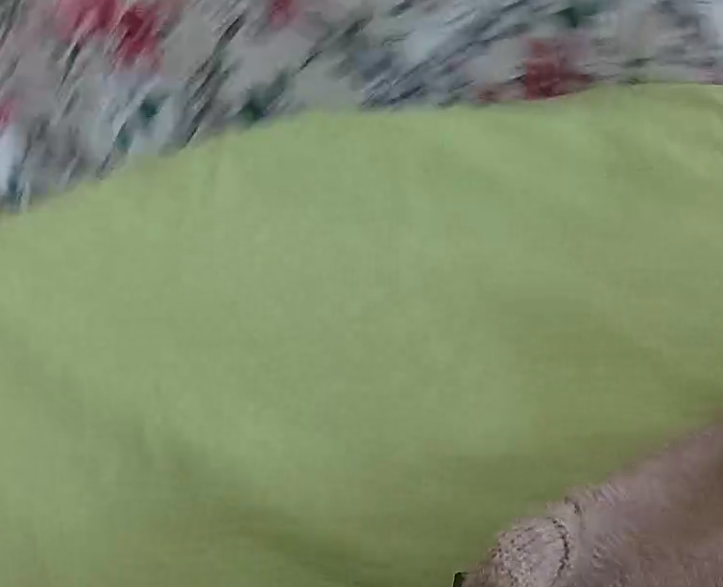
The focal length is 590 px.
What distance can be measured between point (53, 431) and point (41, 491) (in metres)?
0.020

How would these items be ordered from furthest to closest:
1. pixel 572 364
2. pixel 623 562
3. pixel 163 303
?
pixel 163 303, pixel 572 364, pixel 623 562

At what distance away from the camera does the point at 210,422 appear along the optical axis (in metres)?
0.163

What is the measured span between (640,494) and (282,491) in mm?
91

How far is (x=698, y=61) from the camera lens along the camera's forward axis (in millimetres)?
231

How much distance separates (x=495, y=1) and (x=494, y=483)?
183mm

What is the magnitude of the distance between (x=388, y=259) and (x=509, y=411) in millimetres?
64

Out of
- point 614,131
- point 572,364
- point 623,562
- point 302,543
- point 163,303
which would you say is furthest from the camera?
point 614,131

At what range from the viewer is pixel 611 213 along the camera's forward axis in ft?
0.633

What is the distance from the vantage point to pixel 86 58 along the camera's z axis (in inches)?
8.79

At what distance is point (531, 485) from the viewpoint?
13.9 cm

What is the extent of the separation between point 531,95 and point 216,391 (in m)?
0.180

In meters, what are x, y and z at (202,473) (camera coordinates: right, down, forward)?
(-0.045, 0.046, 0.154)

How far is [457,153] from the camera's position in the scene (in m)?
0.215

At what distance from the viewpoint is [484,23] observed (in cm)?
22.2

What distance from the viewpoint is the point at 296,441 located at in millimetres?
156

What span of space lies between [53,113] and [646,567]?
0.925 ft

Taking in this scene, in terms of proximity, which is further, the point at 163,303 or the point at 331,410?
the point at 163,303

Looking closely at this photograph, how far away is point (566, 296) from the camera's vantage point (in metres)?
0.174

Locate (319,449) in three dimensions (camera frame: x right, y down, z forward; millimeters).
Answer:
(-12, 40, 154)

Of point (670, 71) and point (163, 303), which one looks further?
point (670, 71)

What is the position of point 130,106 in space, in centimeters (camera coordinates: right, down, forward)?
(-10.3, -8.5, 24.0)
